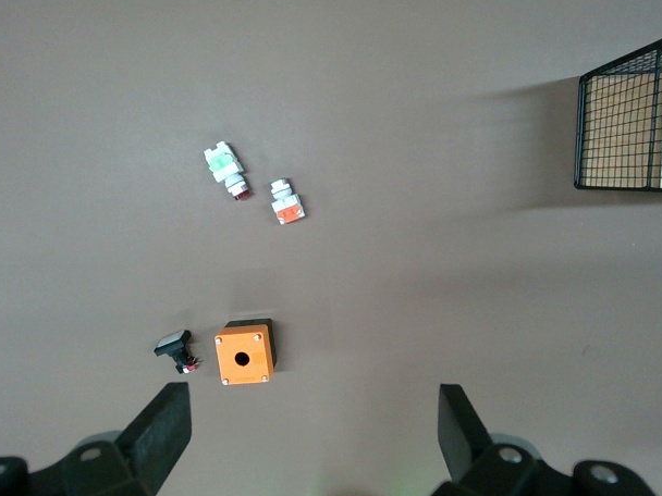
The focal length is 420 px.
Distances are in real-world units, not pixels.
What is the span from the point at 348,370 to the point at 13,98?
2.137ft

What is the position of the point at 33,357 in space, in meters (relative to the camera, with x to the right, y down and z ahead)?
(-0.491, 0.180, 0.701)

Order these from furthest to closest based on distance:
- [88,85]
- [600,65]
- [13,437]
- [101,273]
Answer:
[13,437], [101,273], [88,85], [600,65]

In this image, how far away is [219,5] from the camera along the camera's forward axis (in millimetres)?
593

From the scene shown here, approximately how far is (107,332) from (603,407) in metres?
0.807

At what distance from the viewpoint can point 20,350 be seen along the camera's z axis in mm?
700

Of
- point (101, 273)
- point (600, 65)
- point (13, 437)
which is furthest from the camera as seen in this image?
point (13, 437)

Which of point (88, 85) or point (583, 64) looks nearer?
point (583, 64)

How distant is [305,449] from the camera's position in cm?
70.2

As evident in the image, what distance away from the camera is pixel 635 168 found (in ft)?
1.600

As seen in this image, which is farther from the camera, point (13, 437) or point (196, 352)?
point (13, 437)

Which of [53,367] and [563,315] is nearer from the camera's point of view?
[563,315]

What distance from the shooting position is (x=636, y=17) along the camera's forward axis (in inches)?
22.10

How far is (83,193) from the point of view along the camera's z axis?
25.59 inches

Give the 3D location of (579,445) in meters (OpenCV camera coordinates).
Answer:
(0.405, 0.322, 0.671)

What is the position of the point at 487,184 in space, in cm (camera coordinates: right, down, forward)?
(22.9, -9.3, 61.2)

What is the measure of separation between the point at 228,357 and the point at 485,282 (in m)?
0.399

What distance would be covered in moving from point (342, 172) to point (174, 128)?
256mm

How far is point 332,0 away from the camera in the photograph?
58.2 cm

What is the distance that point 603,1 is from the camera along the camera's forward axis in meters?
0.561

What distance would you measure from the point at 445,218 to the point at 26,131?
25.23 inches

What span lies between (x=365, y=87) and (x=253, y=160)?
0.635 feet

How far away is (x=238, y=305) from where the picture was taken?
666mm
